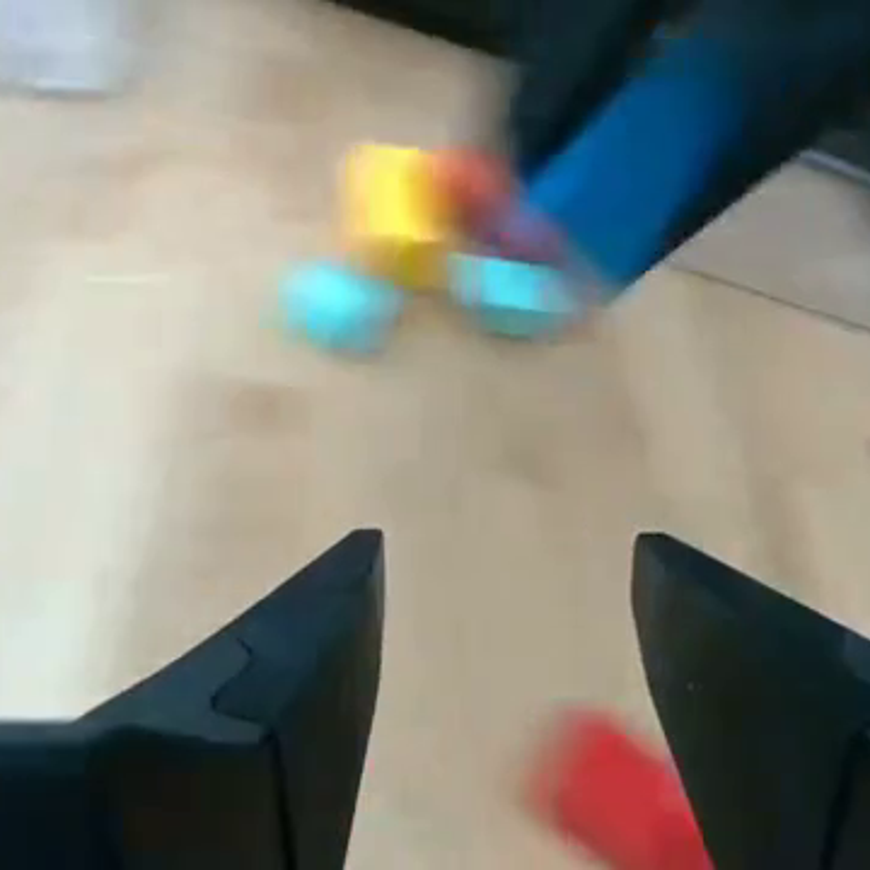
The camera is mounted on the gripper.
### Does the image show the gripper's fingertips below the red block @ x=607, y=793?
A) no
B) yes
A

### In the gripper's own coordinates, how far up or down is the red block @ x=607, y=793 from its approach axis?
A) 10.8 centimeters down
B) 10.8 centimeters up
A

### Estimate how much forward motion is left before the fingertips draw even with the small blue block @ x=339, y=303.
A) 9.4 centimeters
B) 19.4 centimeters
B

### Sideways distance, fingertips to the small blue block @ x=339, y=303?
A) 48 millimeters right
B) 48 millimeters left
B

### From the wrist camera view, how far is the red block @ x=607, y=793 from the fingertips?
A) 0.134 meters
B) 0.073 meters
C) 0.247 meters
A

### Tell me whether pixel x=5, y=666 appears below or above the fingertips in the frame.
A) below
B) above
A

